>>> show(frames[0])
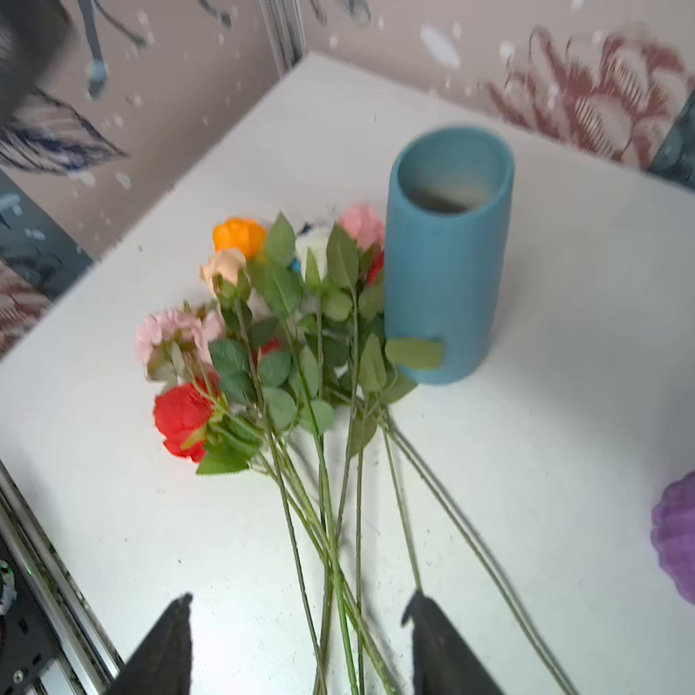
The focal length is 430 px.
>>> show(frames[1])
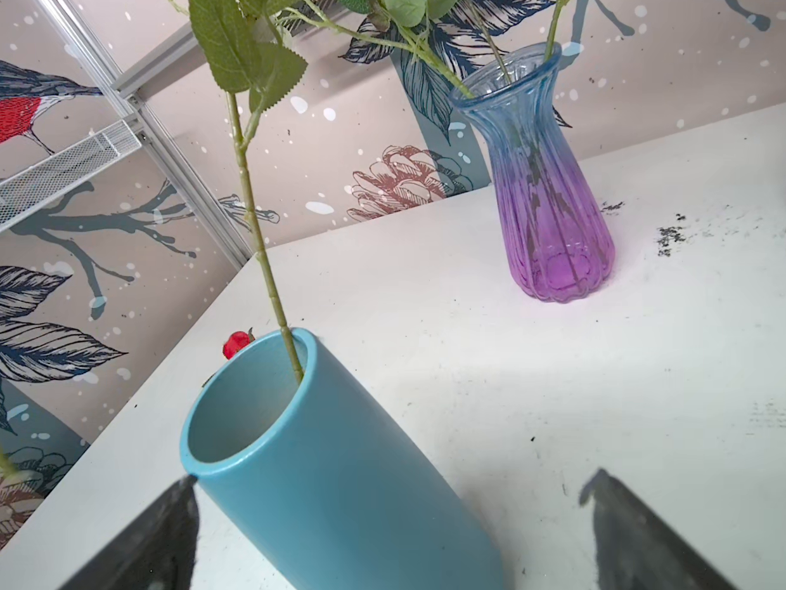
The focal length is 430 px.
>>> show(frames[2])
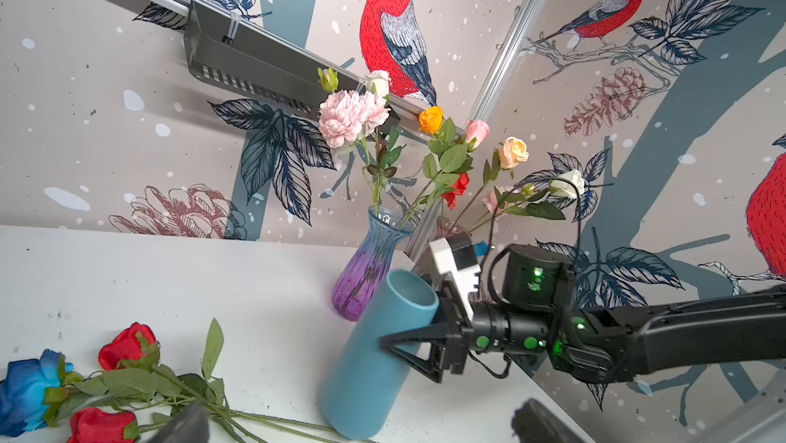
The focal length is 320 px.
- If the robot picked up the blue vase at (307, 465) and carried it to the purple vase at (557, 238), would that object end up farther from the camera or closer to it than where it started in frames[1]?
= farther
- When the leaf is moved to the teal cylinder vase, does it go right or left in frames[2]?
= right
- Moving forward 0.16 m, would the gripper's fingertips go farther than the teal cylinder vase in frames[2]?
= no
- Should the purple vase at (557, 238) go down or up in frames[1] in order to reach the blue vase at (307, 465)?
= down
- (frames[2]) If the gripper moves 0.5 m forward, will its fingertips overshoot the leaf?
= yes
